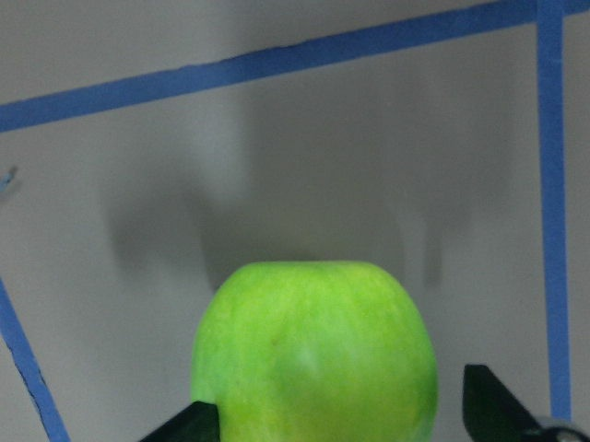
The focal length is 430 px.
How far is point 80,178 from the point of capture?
165mm

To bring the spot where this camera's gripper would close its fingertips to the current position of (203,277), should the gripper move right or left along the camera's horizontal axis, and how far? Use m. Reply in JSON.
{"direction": "left", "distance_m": 0.052}

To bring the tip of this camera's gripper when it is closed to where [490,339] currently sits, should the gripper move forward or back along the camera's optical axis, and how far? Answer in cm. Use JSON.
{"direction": "forward", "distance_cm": 3.2}

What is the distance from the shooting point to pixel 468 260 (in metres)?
0.181

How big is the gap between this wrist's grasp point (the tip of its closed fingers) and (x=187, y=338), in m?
0.066

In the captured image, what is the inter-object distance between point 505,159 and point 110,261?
0.165 metres

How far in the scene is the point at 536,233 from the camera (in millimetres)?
178

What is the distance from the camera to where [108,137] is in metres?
0.162

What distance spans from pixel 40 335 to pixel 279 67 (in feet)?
0.497

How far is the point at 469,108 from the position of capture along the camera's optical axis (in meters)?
0.163

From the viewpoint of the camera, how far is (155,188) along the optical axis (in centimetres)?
16.8

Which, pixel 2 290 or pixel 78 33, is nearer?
pixel 78 33

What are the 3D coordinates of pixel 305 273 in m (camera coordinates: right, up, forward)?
(0.002, -0.019, 0.151)

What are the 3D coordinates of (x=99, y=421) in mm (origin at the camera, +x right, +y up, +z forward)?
(-93, -93, 197)

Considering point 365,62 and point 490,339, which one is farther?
point 490,339

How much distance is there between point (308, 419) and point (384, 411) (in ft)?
0.077

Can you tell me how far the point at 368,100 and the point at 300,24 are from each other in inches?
1.45

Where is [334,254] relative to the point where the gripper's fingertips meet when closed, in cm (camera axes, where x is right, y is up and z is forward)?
(0.3, 4.4, 1.8)

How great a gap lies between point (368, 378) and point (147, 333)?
4.08 inches

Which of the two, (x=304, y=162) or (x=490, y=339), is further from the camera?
(x=490, y=339)

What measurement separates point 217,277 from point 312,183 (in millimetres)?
56

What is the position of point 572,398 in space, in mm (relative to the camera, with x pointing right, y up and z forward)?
(130, -85, 203)

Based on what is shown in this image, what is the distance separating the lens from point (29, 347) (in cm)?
18.6

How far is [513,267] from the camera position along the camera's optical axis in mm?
182

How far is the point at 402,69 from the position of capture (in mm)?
158
